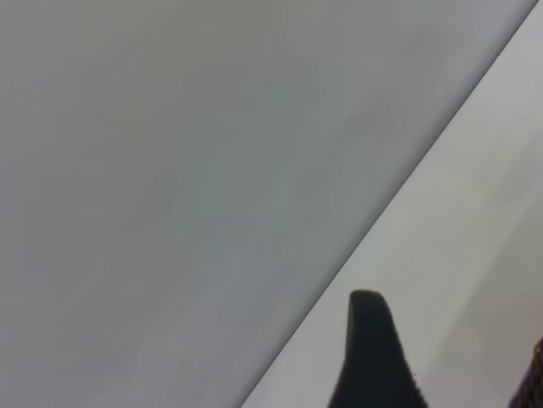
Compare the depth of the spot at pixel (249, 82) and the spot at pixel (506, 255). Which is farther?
Checking the spot at pixel (249, 82) against the spot at pixel (506, 255), the farther from the camera turns out to be the spot at pixel (506, 255).
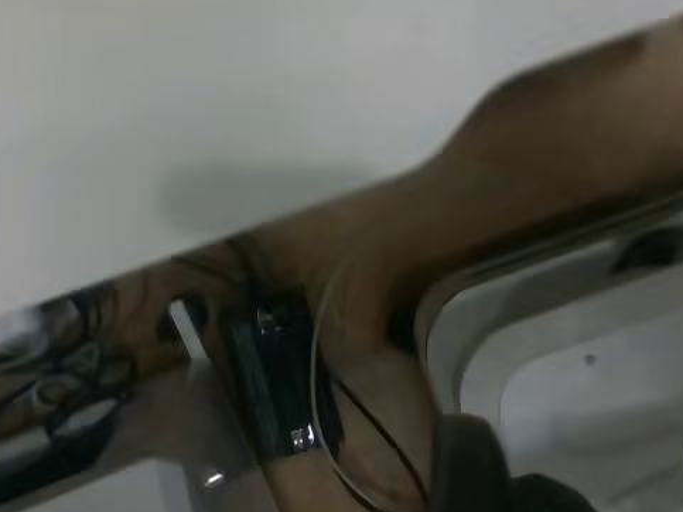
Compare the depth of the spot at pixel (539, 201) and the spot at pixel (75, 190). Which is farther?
Checking the spot at pixel (539, 201) against the spot at pixel (75, 190), the farther from the camera turns out to be the spot at pixel (539, 201).
